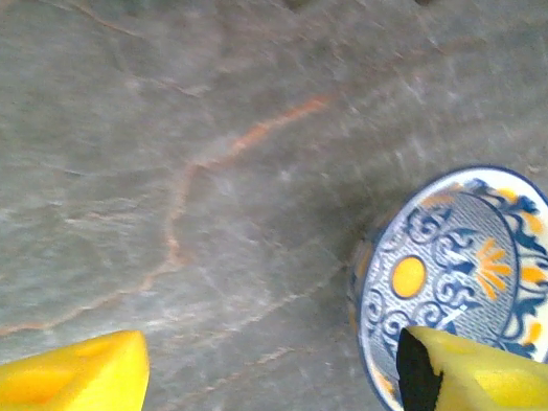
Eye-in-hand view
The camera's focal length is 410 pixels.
Farther one, the point at (108, 126) or the point at (311, 52)?
the point at (311, 52)
Estimate the camera's range to the point at (215, 206). No need to be exact.
188 millimetres
Is the point at (302, 86) nearer than 390 millimetres to the camera or not?
yes
Which is nearer in depth, the point at (40, 336) or the point at (413, 131)?
the point at (40, 336)
What's the distance between the point at (302, 86) and the point at (413, 131)? No need to be exact.
71 millimetres
how far between the point at (215, 206) and the point at (311, 52)
No need to be exact.
86 millimetres
